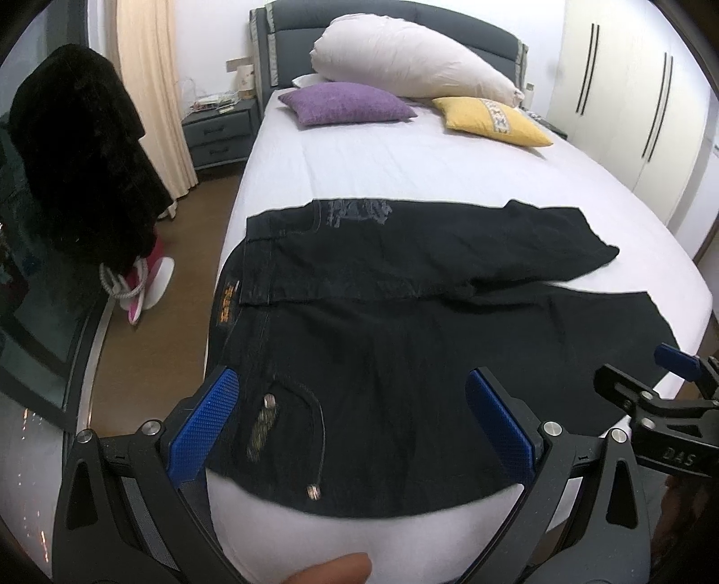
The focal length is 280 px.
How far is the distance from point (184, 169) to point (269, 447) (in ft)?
7.282

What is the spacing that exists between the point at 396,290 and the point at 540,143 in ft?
3.777

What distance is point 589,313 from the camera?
12.50 inches

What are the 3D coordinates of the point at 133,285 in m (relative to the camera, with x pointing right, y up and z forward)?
(-1.034, 0.052, 1.006)

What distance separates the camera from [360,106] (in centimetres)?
89.0

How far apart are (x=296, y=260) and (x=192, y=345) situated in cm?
94.7

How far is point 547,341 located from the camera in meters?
0.290

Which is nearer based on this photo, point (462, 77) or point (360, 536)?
point (360, 536)

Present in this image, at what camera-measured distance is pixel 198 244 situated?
143.8 centimetres

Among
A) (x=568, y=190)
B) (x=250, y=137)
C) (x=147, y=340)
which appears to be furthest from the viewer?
(x=250, y=137)

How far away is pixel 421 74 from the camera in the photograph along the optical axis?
1100 millimetres

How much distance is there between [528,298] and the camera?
12.95 inches

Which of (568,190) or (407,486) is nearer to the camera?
(407,486)

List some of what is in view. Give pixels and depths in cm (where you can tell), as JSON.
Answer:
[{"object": "nightstand", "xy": [220, 135], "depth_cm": 166.9}, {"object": "white bed", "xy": [405, 152], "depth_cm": 72.1}, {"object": "dark coat", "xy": [76, 157]}]

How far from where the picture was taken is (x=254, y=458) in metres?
0.205

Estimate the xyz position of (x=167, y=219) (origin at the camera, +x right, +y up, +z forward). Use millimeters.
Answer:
(-1331, 545, 1613)

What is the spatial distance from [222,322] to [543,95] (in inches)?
150.47

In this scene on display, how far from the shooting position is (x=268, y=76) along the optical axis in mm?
1625
